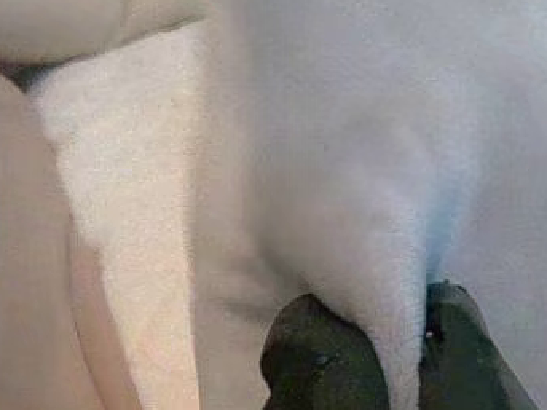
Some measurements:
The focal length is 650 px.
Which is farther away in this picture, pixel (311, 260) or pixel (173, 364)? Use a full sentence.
Comparing pixel (173, 364) and pixel (311, 260), the more distant object is pixel (173, 364).
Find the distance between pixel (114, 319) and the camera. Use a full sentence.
The estimated depth of pixel (114, 319) from the camera is 51.7 cm.
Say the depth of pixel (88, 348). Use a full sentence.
Relative to the camera, pixel (88, 348) sits at a depth of 48.1 cm.
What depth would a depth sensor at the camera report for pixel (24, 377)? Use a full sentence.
The estimated depth of pixel (24, 377) from the camera is 39.6 cm.
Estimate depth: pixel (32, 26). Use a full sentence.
Pixel (32, 26) is at a depth of 97.2 cm.
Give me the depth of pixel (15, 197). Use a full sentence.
From the viewpoint of this photo, pixel (15, 197) is 63.0 cm away.
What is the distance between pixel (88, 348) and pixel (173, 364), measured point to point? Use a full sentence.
The distance from pixel (88, 348) to pixel (173, 364) is 6.8 cm.
